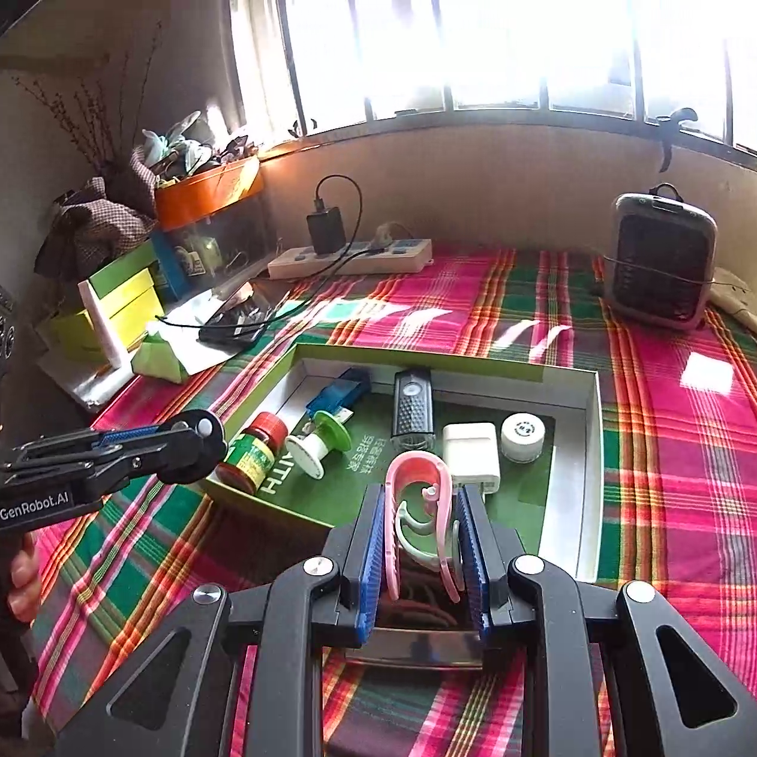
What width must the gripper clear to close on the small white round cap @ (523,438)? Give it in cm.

2.7 cm.

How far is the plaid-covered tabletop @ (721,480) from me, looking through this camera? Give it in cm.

18.7 cm.

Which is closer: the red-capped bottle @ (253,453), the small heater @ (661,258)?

The red-capped bottle.

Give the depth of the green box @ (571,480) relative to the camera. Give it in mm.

209 mm.

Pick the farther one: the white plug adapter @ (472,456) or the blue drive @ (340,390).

The blue drive.

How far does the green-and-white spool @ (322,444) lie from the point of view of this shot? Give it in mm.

226 mm.

